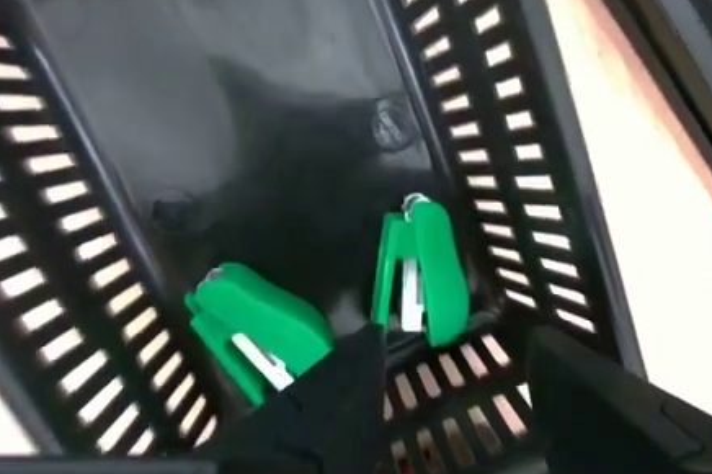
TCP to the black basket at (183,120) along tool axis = 40 millimetres.
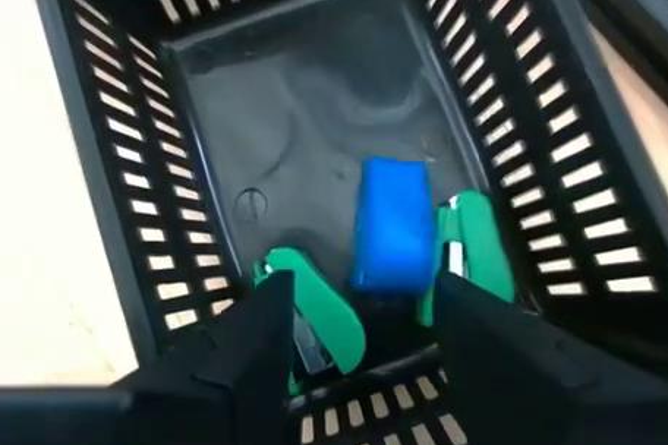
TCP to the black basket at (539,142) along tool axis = 25 millimetres.
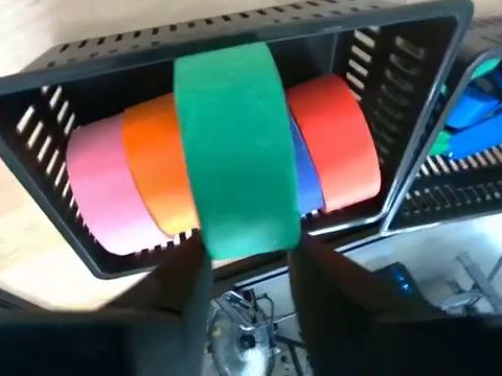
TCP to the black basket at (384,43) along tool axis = 51 millimetres.
